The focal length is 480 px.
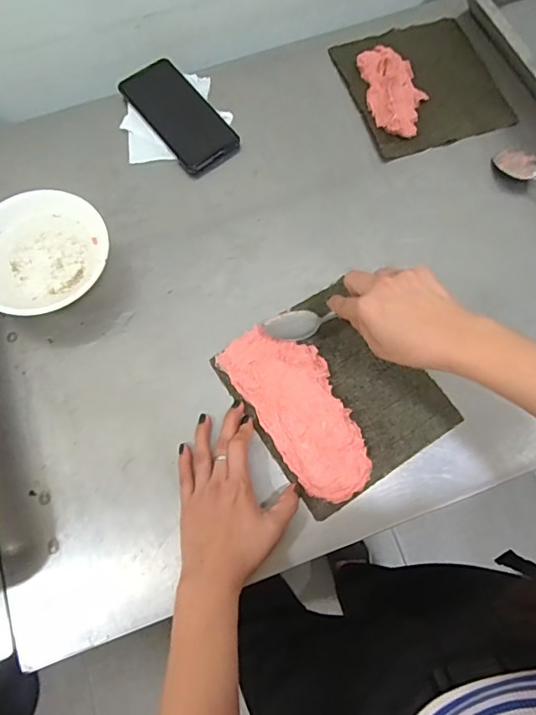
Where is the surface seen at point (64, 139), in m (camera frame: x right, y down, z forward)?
(-0.267, -0.287, 0.633)

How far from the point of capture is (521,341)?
34.4 centimetres

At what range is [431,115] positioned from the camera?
23.39 inches

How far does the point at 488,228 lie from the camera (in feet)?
1.77

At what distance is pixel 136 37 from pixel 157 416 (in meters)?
0.48

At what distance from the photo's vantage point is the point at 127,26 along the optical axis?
60.1 cm

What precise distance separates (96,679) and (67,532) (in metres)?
0.86

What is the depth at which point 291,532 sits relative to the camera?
450 millimetres

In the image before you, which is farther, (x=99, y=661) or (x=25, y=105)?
(x=99, y=661)

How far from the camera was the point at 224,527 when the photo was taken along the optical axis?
16.07 inches

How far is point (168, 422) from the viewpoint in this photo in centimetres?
48.6

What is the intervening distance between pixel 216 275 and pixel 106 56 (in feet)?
1.12

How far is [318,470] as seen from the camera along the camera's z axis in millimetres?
462

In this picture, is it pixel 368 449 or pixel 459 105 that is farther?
pixel 459 105

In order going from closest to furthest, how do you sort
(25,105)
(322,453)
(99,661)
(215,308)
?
(322,453) → (215,308) → (25,105) → (99,661)

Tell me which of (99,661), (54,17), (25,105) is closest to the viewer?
(54,17)

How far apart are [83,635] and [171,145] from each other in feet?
1.74

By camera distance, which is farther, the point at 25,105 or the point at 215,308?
the point at 25,105

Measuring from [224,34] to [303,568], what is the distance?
3.563ft

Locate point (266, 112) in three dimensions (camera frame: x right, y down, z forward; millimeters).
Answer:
(-2, -306, 602)

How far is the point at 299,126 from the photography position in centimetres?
59.6

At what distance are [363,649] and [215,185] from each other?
513 millimetres

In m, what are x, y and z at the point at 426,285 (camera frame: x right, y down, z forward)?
(0.126, -0.058, 0.383)
